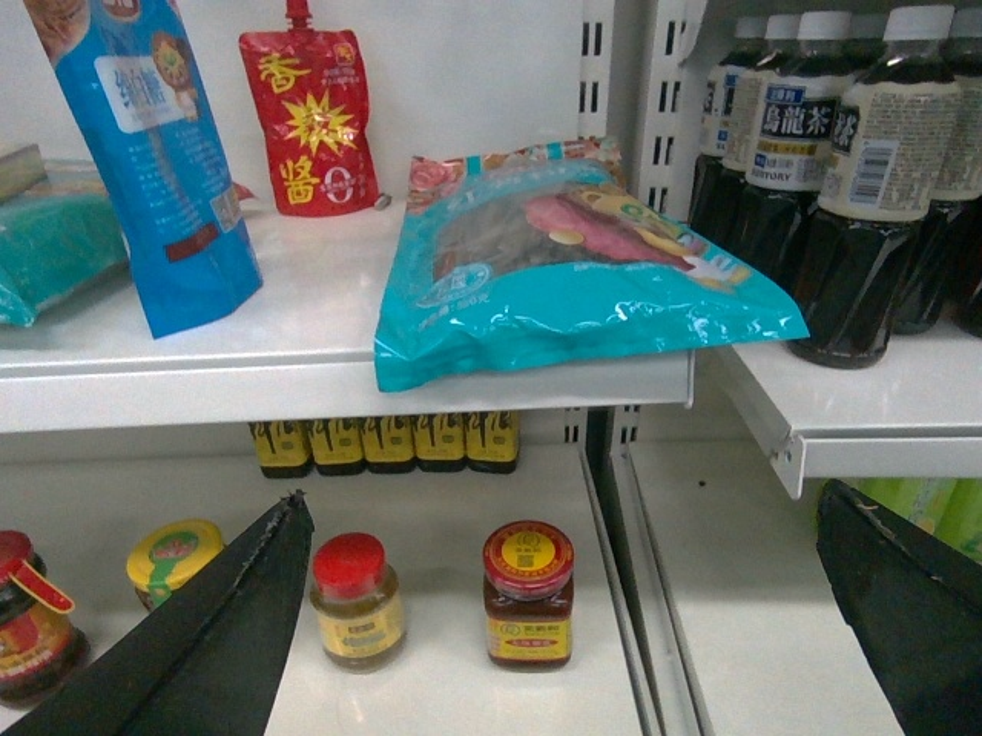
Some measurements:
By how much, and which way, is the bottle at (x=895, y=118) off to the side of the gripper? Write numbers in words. twenty-one centimetres right
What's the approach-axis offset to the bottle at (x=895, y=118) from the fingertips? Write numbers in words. twenty-nine centimetres
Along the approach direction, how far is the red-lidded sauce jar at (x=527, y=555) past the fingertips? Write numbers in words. twenty-six centimetres
